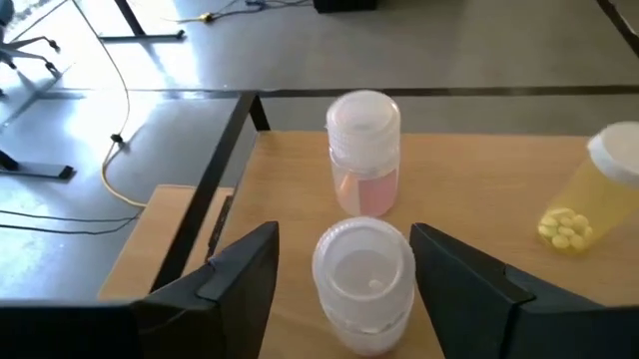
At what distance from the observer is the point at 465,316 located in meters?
0.075

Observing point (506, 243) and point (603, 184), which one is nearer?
point (603, 184)

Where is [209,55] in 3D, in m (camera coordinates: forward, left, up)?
(2.295, 0.801, 0.906)

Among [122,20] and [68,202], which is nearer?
[68,202]

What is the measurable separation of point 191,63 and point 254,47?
45.7cm

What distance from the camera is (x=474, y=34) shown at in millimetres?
2056

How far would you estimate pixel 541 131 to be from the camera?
1.484 metres

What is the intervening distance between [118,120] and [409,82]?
1.748m

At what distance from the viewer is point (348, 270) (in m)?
0.110

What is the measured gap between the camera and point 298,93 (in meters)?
1.896

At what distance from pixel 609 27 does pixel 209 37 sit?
2.651 metres

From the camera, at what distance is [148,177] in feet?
5.310

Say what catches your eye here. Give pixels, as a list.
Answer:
- clear white bottle [364,284]

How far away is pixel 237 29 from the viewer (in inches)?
97.78

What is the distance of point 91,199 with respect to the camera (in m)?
1.567

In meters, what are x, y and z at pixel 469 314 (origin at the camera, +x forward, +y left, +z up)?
(0.074, -0.034, -0.030)

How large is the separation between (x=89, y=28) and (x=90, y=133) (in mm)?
1381

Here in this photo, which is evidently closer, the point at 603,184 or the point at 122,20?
the point at 603,184
